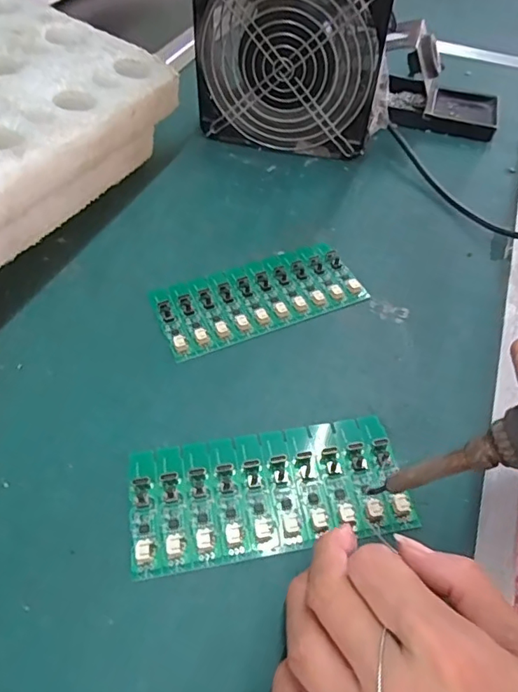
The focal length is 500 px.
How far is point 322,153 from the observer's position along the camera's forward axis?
450 millimetres

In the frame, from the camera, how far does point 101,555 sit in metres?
0.240

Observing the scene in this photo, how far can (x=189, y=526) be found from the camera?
0.249 metres

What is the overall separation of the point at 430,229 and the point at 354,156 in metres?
0.102

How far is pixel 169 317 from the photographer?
32.8 centimetres

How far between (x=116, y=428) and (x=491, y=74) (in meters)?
0.587

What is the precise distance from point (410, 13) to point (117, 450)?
0.741m

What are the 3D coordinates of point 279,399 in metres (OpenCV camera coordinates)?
(0.012, 0.031, 0.295)

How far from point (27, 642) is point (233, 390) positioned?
0.152 m

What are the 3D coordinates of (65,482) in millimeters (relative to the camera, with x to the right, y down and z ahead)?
(-99, 70, 260)

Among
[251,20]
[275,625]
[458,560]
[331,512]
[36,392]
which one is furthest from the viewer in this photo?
[251,20]

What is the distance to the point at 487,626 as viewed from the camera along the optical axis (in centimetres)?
18.8

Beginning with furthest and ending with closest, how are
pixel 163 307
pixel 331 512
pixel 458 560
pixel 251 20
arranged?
pixel 251 20 → pixel 163 307 → pixel 331 512 → pixel 458 560

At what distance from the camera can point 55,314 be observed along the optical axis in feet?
1.082

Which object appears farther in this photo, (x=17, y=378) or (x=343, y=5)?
(x=343, y=5)

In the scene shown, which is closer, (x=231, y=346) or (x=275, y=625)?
(x=275, y=625)

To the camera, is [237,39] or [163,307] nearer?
[163,307]

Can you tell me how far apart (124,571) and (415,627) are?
0.430 feet

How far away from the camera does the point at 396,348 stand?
322 mm

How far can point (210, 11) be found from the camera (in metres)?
0.377

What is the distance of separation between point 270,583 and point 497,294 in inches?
9.71

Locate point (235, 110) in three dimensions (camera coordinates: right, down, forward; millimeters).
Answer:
(-21, -205, 432)

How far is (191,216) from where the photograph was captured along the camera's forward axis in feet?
1.299
